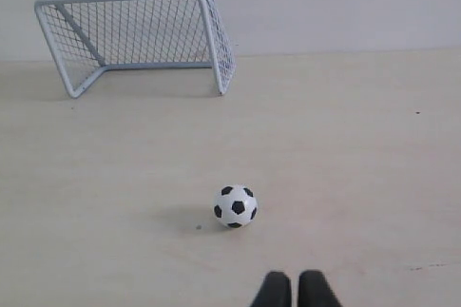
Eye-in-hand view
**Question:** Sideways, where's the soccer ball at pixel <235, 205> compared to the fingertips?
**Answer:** 4.6cm left

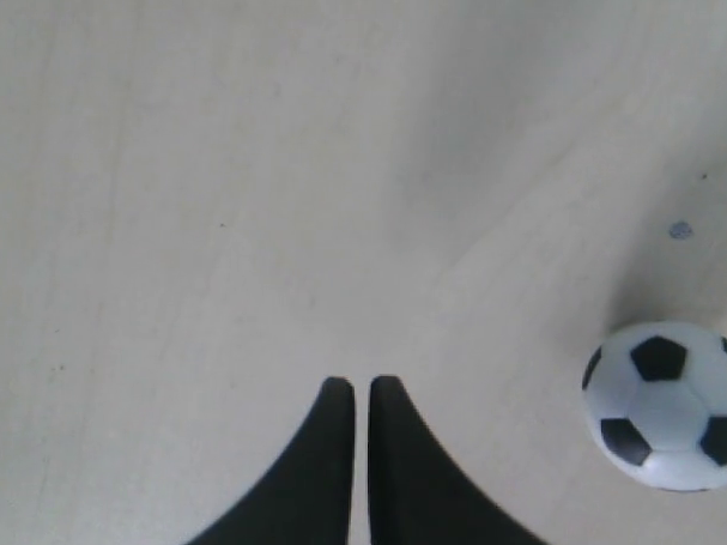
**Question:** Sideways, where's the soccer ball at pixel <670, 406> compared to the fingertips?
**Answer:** 5.6cm right

